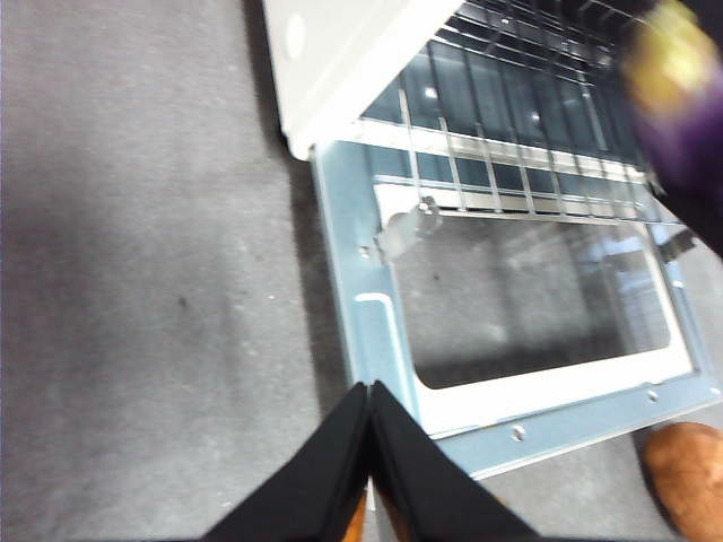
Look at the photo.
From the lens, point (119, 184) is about 0.23 m away.
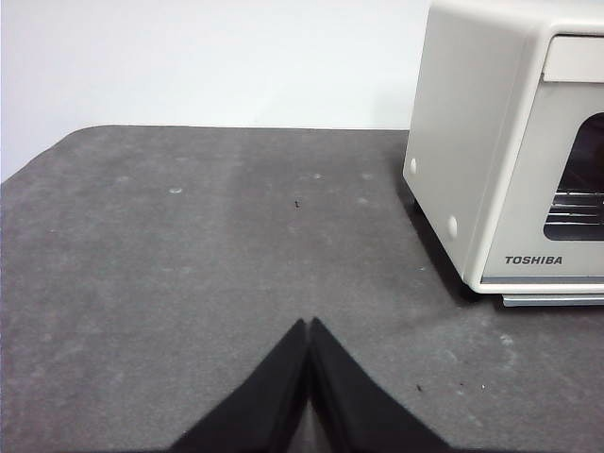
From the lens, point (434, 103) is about 0.38 m away.
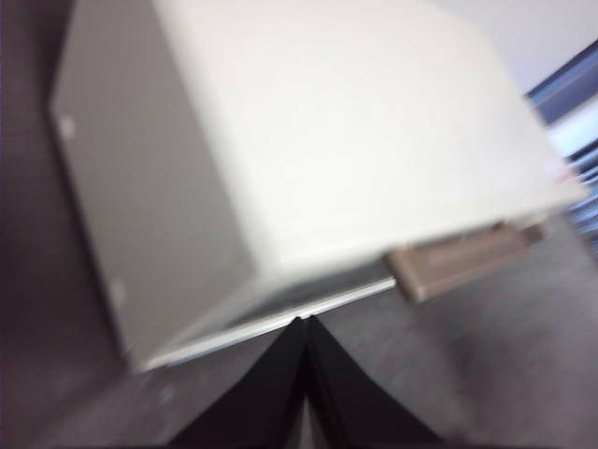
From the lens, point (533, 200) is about 0.28 m away.
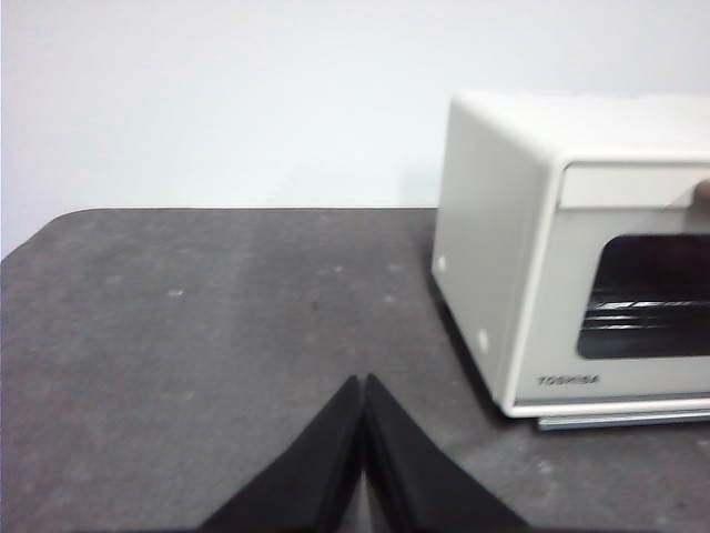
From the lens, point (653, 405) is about 0.34 m away.
